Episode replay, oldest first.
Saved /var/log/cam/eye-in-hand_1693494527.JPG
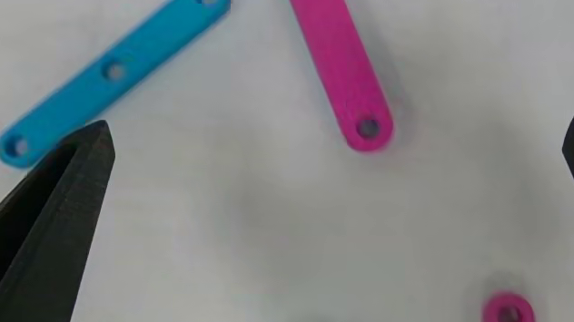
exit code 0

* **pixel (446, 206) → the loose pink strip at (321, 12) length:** 91 mm
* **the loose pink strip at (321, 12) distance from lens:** 237 mm
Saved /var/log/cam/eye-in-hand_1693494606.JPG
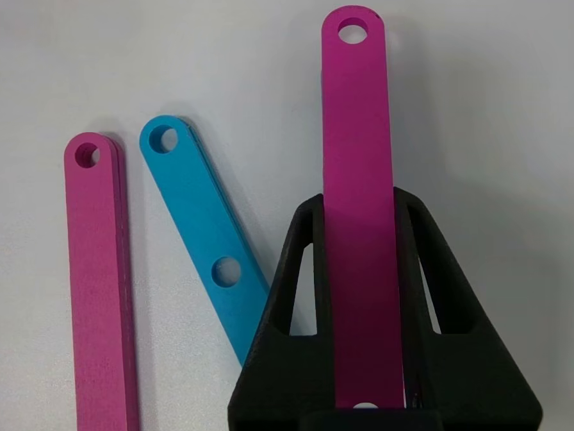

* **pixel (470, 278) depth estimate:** 132 mm
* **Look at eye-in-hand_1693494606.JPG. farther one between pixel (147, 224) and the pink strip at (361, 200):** pixel (147, 224)
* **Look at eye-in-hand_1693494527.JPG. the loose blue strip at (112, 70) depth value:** 251 mm
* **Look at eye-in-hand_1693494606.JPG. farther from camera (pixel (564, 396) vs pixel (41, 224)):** pixel (41, 224)
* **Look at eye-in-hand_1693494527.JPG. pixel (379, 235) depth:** 226 mm
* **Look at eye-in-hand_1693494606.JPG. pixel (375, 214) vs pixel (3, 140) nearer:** pixel (375, 214)
